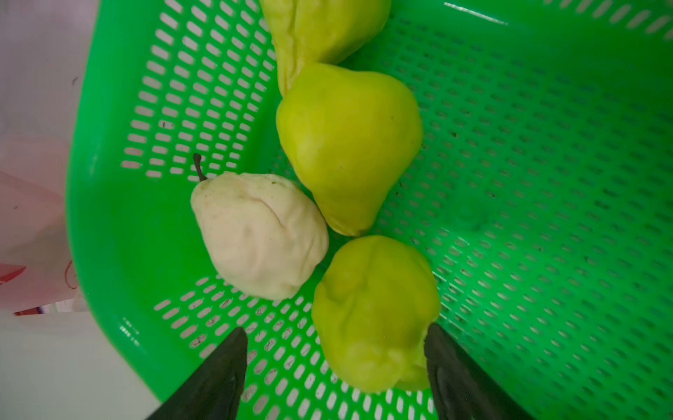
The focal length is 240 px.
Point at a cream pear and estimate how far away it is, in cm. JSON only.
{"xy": [259, 236], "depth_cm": 12.3}
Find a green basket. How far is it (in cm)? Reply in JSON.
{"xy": [109, 218], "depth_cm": 12.9}
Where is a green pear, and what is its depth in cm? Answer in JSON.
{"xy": [374, 313], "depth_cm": 10.6}
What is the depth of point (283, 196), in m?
0.14
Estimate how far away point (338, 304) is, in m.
0.12
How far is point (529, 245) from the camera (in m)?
0.14
